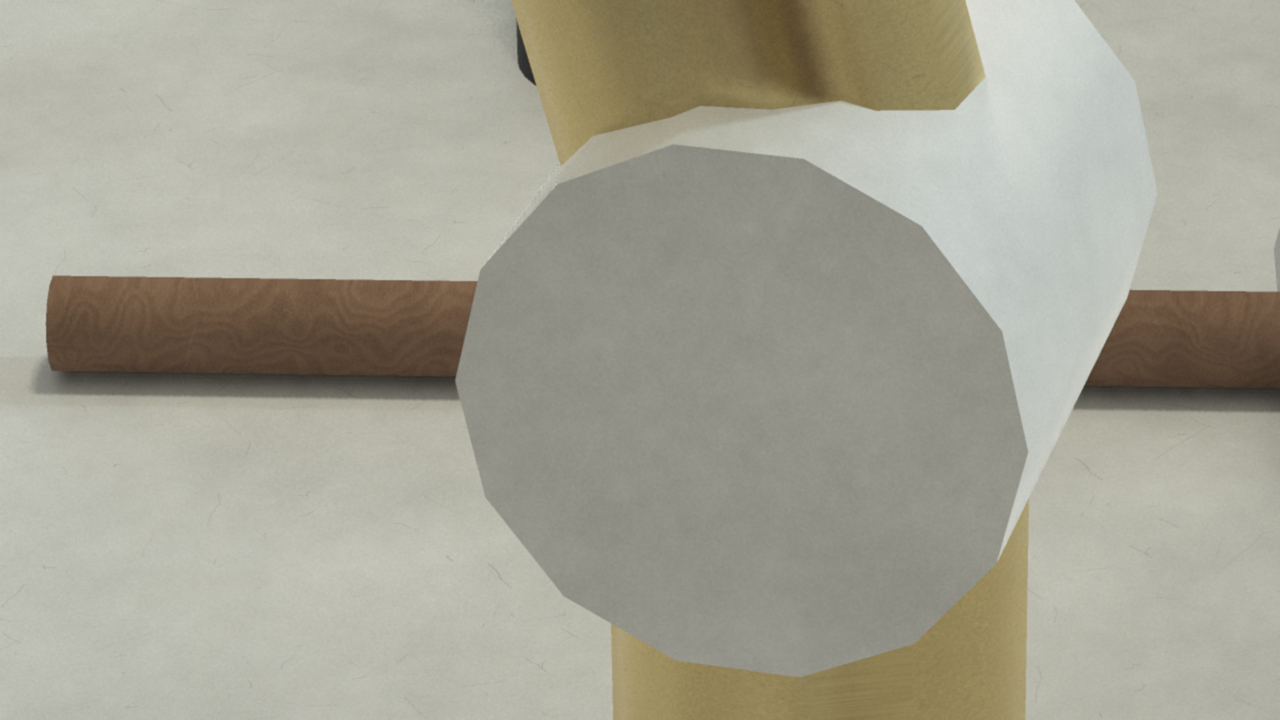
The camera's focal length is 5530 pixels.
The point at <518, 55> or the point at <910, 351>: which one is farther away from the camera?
the point at <518, 55>
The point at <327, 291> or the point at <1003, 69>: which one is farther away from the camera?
the point at <327, 291>
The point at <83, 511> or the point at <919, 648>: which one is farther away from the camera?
the point at <83, 511>
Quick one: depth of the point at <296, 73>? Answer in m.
1.60 m
